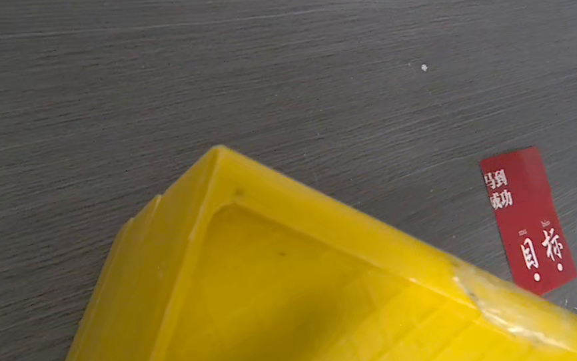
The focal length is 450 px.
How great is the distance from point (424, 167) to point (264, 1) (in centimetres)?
21.3

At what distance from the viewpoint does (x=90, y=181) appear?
1.000ft

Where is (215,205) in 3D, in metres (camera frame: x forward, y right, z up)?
(0.111, -0.018, -0.005)

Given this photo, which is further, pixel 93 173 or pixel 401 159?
pixel 401 159

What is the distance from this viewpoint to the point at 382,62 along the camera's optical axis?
444 mm

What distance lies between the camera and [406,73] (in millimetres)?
456

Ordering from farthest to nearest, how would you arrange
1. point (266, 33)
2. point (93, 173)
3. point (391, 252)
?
point (266, 33), point (93, 173), point (391, 252)

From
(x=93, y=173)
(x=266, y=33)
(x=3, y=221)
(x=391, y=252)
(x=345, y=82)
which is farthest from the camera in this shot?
(x=345, y=82)

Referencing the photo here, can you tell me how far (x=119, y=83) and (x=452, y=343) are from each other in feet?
0.92

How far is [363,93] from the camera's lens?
42.5cm

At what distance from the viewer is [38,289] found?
27.9 centimetres

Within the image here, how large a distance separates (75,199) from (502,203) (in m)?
0.41

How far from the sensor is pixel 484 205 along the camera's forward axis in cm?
46.8

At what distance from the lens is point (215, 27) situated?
36.9 centimetres

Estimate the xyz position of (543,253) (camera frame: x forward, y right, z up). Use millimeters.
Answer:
(493, 277, -73)

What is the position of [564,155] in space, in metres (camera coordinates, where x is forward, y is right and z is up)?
(0.545, 0.334, 0.029)

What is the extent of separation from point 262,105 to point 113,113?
0.391ft

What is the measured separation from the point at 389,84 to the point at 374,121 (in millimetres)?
45

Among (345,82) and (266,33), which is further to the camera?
(345,82)

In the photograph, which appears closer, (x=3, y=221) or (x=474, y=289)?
(x=474, y=289)

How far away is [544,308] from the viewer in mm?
155

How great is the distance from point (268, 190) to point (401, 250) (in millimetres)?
46

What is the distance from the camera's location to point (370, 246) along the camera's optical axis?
5.14 inches
